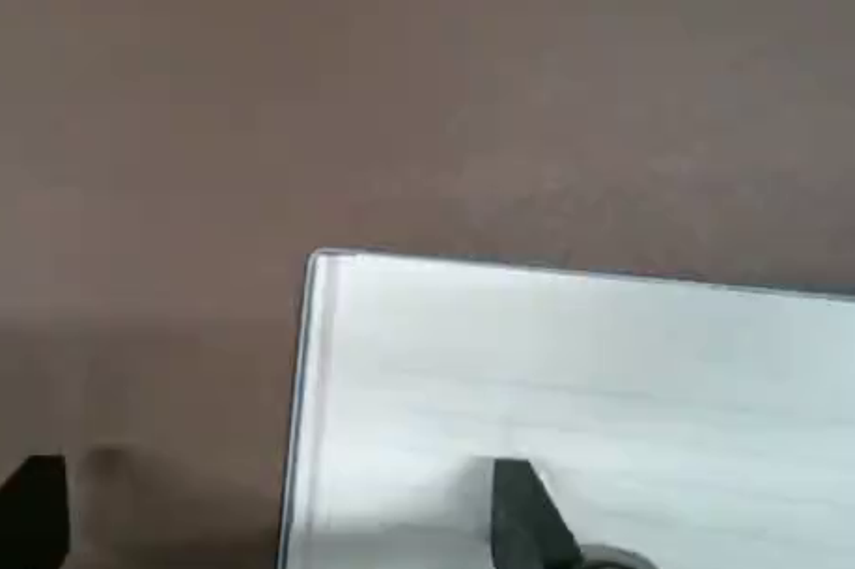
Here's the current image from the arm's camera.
Is the separation between the notebook at (715, 430) and the tool tip below 5 centimetres?
[a] Yes
[b] No
Answer: [b] No
